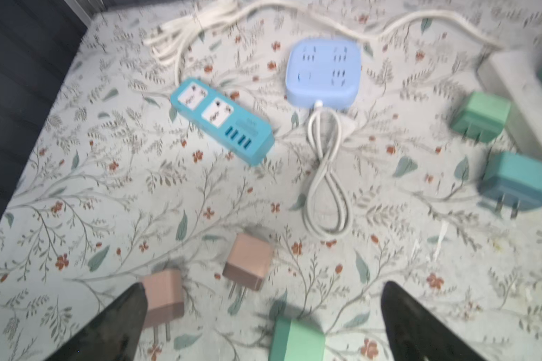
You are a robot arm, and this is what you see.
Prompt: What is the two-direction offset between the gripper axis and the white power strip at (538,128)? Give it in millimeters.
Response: Right by 291 millimetres, up by 6 millimetres

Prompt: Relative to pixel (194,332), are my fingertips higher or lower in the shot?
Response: Higher

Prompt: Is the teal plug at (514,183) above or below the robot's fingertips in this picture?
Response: Above

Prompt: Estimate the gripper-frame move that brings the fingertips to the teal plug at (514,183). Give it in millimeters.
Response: Right by 249 millimetres, down by 35 millimetres, forward by 134 millimetres

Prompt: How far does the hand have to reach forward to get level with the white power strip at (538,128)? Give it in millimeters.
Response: 171 millimetres

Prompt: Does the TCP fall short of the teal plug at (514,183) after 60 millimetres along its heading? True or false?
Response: True

